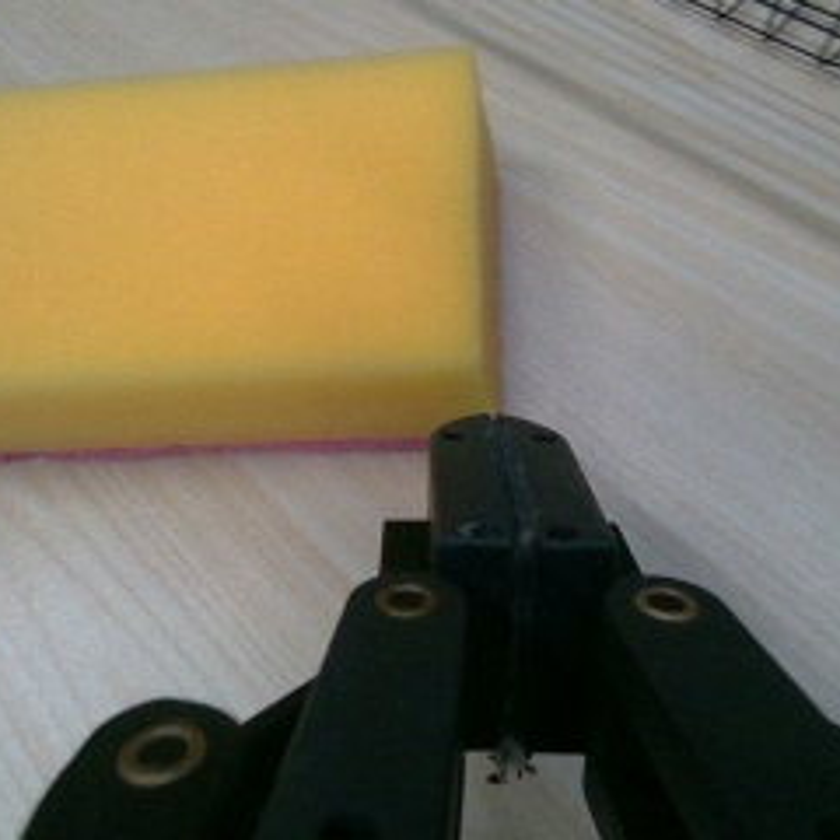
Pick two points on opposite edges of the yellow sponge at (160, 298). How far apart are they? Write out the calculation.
Real span ≈ 7.0 cm
Edges: (153, 78), (166, 442)
Span in pixels = √((166 − 153)² + (442 − 78)²) = 364 px
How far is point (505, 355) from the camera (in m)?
0.14
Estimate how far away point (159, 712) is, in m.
0.06
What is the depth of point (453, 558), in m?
0.07
